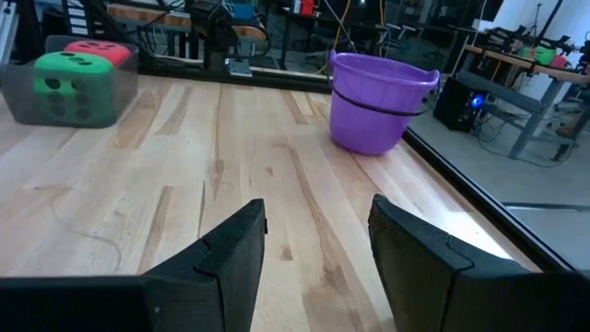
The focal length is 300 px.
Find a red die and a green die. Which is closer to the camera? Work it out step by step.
Red die: at (109, 50), depth ≈ 46.1 cm
Green die: at (72, 73), depth ≈ 37.8 cm
Comparison: 37.8 < 46.1
Answer: green die
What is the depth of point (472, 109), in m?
3.078
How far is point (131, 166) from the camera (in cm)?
36.2
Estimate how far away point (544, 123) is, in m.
3.115
